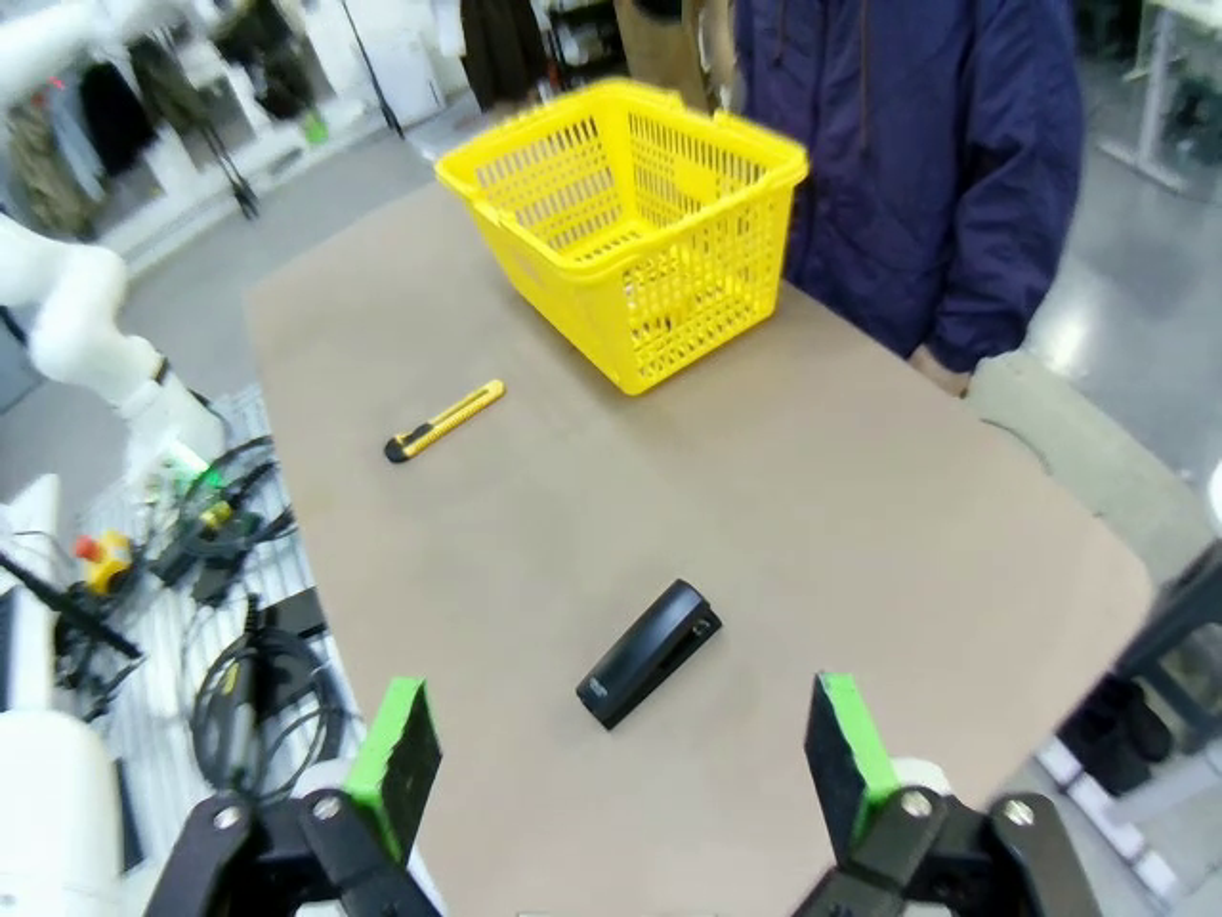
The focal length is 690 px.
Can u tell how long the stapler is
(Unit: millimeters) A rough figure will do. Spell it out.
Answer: One hundred fourteen millimetres
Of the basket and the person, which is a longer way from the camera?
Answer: The basket
